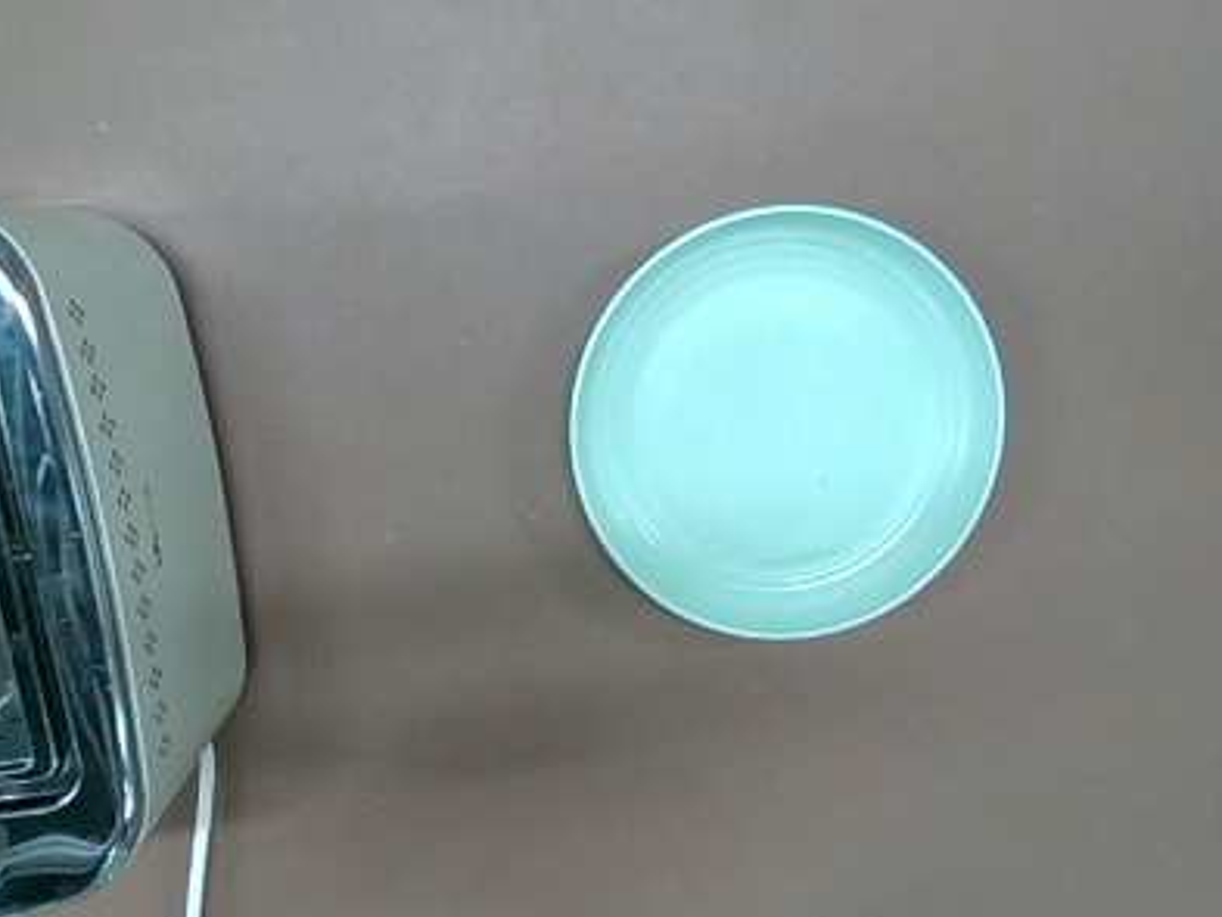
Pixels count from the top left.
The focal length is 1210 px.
From where this photo was taken, how far away is the plate near (788, 408)?
565 millimeters

What would you say the width of the plate near (788, 408) is?
200 millimeters

